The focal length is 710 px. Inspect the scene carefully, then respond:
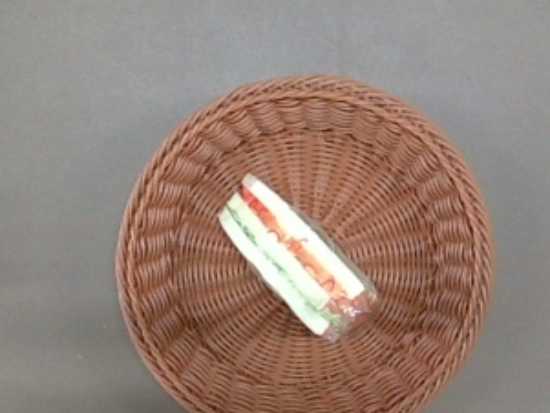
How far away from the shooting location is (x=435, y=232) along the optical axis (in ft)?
1.93

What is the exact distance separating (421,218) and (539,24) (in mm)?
185

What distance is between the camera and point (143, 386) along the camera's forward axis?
611mm

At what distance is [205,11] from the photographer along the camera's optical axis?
23.49 inches

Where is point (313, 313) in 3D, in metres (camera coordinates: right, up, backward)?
(0.026, -0.074, -0.483)

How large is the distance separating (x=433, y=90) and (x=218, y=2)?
0.19 metres

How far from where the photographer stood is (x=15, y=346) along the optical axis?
0.61m

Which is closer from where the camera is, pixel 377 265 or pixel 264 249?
pixel 264 249

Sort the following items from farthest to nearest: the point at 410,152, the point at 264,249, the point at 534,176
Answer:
the point at 534,176
the point at 410,152
the point at 264,249

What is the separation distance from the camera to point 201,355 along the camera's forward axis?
1.934ft

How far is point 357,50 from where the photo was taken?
0.60m

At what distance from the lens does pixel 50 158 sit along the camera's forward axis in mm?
601

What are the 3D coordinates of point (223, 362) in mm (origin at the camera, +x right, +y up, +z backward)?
(-44, -133, -594)

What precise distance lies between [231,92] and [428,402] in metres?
0.29

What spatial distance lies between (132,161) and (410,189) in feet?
0.76

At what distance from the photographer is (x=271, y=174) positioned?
0.59 metres

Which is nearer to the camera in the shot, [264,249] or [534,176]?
[264,249]

